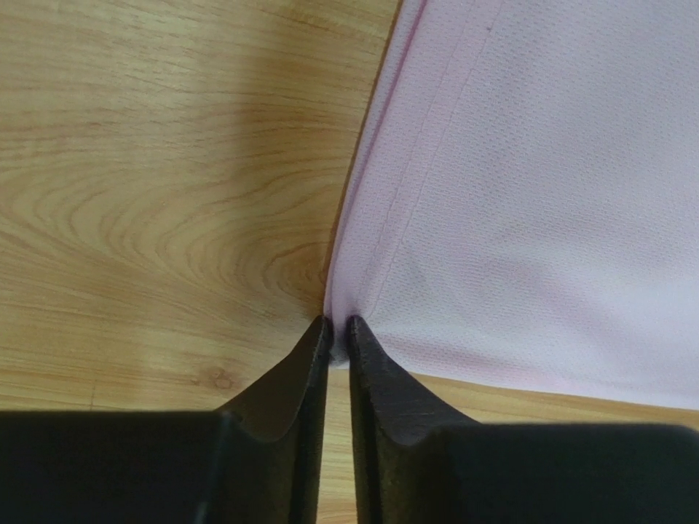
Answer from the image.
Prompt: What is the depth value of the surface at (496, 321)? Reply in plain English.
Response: In camera coordinates, the surface at (496, 321) has a depth of 6.3 in.

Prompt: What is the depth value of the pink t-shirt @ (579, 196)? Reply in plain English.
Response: In camera coordinates, the pink t-shirt @ (579, 196) has a depth of 5.4 in.

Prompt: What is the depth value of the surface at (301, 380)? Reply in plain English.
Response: In camera coordinates, the surface at (301, 380) has a depth of 3.6 in.

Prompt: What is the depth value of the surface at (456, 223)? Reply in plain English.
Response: In camera coordinates, the surface at (456, 223) has a depth of 5.4 in.

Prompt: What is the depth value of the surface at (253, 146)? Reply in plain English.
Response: In camera coordinates, the surface at (253, 146) has a depth of 4.6 in.

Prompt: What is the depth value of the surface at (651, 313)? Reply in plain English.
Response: In camera coordinates, the surface at (651, 313) has a depth of 6.6 in.

